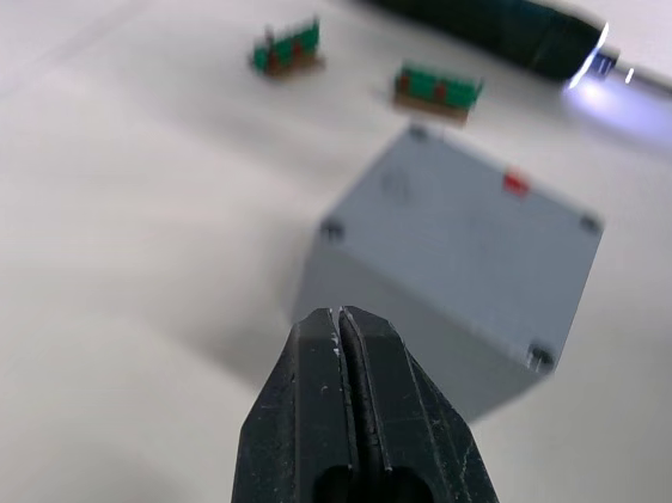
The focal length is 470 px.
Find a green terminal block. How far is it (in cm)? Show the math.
Location: (448, 96)
Edges: (395, 82), (475, 101)
Apparent size = √((475 - 395)² + (101 - 82)²) = 82 px
Actual size ≈ 4.5 cm
Depth = focal length · actual size / apparent size = 470 · 4.5 / 82 = 25.8 cm
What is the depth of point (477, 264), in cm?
13.4
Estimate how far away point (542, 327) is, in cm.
12.5
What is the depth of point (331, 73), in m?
0.283
